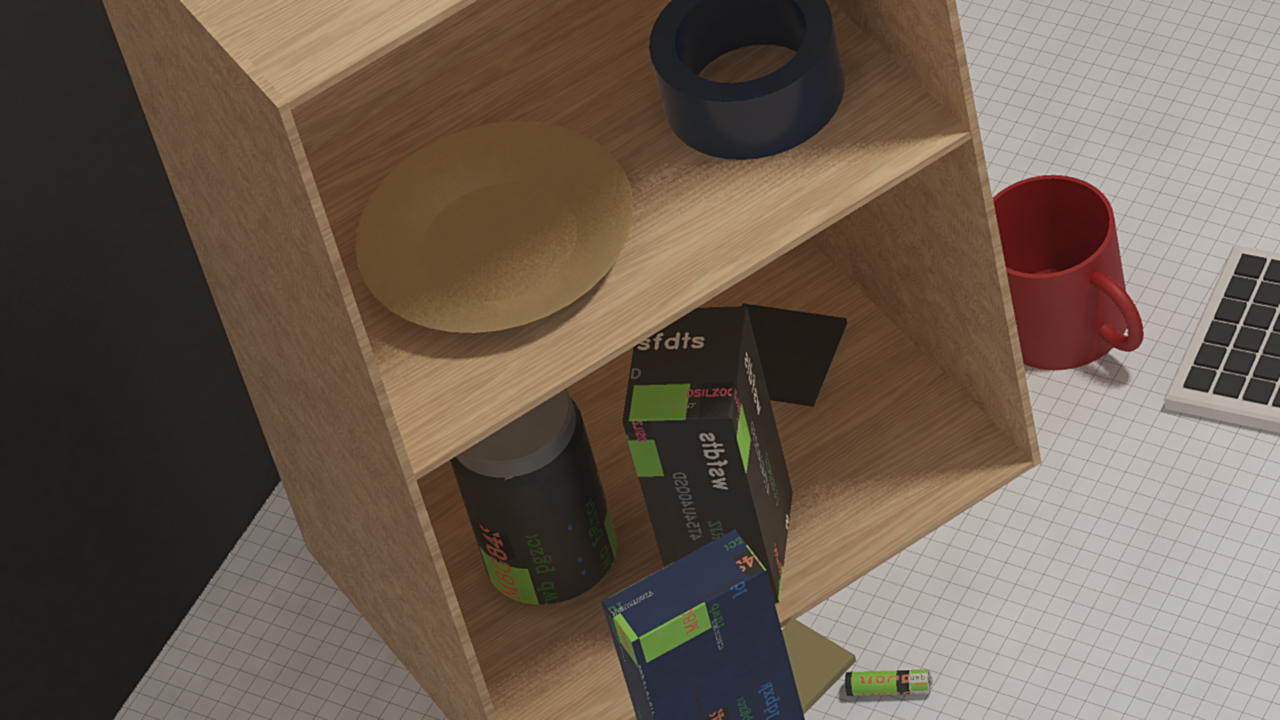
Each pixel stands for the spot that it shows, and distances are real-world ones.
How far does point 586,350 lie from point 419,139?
8.06 inches

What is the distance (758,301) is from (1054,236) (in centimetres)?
19.4

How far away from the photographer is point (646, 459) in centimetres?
281.4

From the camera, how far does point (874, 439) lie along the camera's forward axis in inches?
117.19

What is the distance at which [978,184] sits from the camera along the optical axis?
276.0 centimetres

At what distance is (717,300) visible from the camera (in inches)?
121.09

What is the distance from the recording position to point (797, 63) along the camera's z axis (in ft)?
8.910

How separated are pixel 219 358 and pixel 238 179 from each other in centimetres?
91.5

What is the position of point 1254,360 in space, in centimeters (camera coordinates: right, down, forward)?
(37.6, 0.0, 295.1)

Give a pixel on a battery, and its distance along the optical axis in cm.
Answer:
(888, 682), 284.3 cm

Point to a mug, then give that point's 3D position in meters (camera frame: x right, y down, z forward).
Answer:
(1065, 272), at (0.258, -0.053, 2.929)

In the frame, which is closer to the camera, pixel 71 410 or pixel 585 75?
pixel 585 75

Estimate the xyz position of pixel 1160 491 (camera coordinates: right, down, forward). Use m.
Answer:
(0.315, 0.080, 2.917)

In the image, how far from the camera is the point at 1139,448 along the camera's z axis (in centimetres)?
294.1

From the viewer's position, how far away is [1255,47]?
123.74 inches

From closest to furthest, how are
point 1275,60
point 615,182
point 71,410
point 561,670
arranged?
point 615,182
point 561,670
point 1275,60
point 71,410

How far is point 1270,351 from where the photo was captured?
9.680 feet

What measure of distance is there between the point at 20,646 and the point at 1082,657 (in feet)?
2.834

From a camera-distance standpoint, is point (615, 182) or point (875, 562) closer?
point (615, 182)
